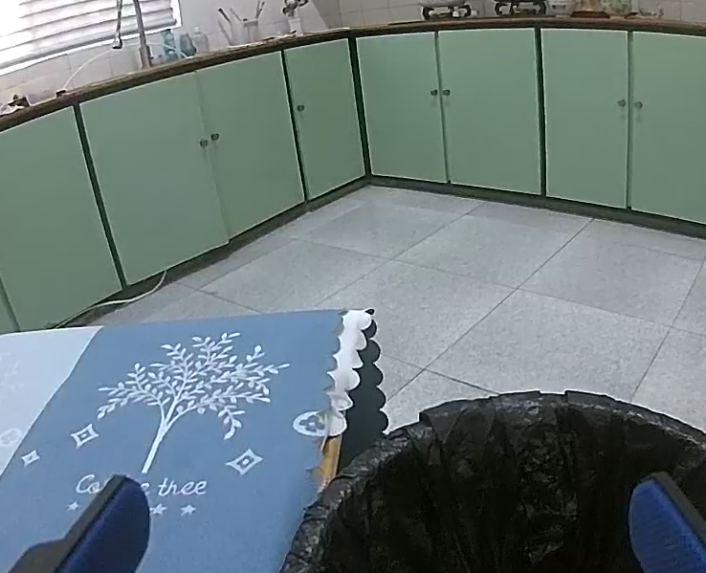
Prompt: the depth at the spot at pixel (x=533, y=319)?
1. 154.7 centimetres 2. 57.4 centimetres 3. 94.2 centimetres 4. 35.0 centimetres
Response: 1.

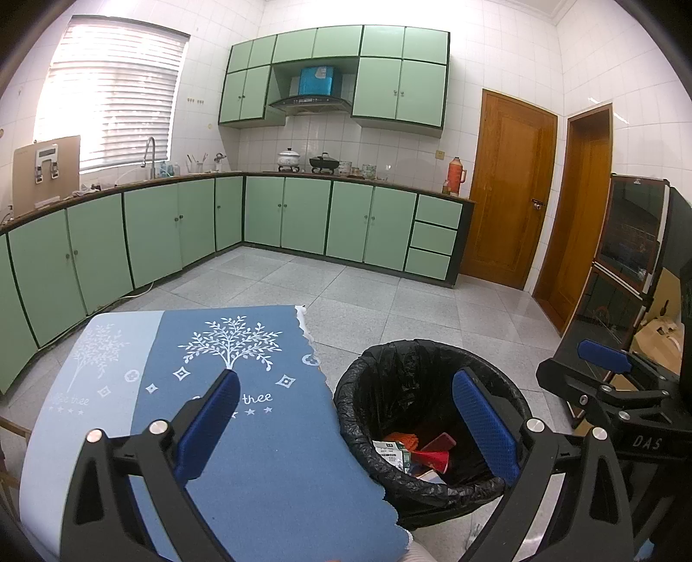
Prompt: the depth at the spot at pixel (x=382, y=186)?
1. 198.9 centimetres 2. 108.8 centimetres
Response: 1.

